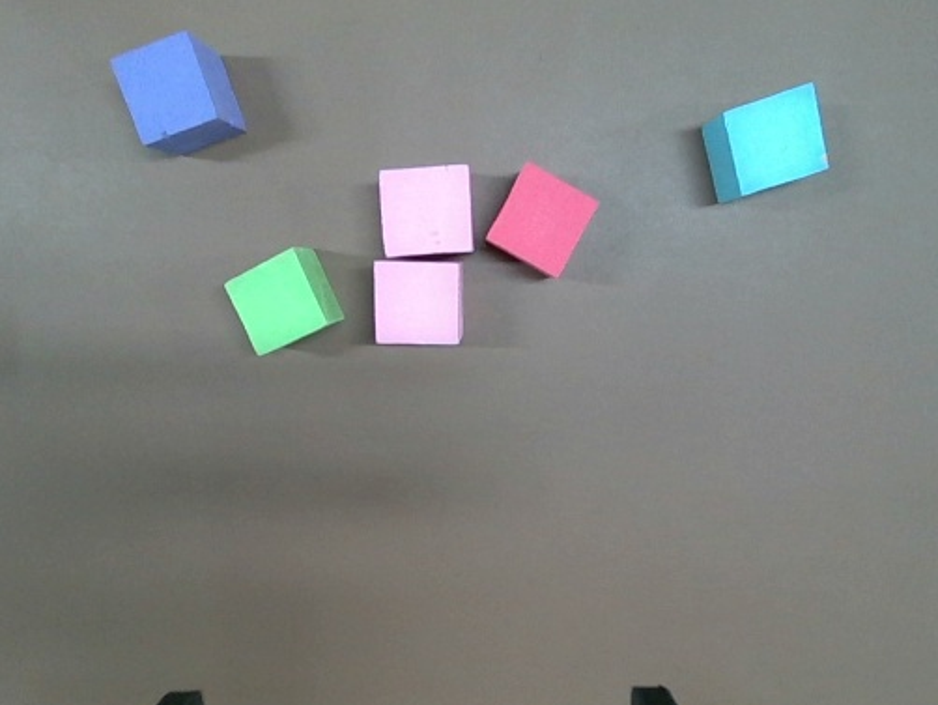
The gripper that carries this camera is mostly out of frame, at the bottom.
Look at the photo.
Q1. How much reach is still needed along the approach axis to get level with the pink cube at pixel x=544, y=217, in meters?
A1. Close to 0.370 meters.

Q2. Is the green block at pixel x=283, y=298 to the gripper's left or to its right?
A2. Left.

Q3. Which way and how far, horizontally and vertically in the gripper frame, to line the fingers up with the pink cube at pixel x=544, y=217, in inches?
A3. To center the pink cube at pixel x=544, y=217 on the tool axis, the gripper moves 2.7 inches to the right and 6.8 inches up.

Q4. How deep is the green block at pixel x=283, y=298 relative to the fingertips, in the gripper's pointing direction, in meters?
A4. 0.386 meters ahead.

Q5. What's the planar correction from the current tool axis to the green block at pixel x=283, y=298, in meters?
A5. Go 0.122 meters to the left and 0.118 meters up.

